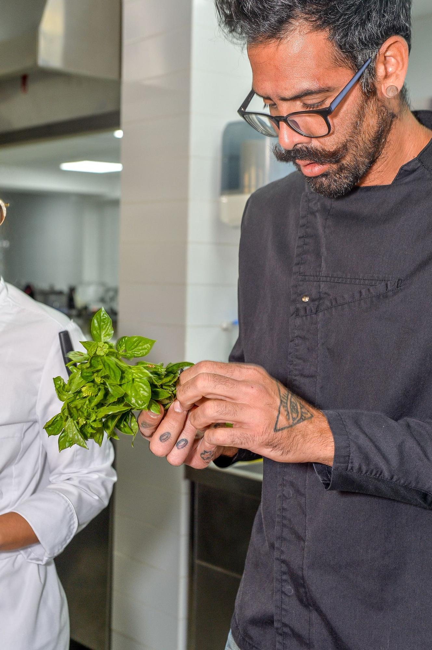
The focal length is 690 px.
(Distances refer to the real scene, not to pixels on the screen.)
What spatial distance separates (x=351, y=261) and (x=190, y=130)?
3.97 feet

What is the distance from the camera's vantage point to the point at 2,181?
343 cm

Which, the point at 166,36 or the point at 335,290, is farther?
the point at 166,36

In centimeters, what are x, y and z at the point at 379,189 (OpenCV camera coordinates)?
(25, -21, 107)

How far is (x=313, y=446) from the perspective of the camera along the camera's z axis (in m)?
0.88

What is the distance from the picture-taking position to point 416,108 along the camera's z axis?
1.94 metres

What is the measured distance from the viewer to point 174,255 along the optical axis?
7.25ft

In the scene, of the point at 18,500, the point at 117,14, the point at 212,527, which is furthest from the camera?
the point at 117,14

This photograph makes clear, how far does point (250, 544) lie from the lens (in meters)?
1.20

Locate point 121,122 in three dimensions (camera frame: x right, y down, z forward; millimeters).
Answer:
(-346, -740, 2512)

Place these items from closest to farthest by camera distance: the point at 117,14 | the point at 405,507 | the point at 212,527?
the point at 405,507 < the point at 212,527 < the point at 117,14

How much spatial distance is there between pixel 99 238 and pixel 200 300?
3.92ft

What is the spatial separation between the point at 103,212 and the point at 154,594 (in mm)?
1707

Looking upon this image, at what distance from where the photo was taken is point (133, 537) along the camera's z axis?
2412mm

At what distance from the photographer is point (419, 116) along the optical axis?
1.12 meters

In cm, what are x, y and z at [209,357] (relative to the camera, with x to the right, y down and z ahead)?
(-2, 11, 225)

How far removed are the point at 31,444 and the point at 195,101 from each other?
129 centimetres

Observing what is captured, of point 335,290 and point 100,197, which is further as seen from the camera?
point 100,197

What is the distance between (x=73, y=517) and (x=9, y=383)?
0.27 meters

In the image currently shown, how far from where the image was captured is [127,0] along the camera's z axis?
2.39 metres

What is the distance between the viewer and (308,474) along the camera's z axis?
3.50 ft

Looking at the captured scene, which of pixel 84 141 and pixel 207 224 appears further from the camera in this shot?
pixel 84 141

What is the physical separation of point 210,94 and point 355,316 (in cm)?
135
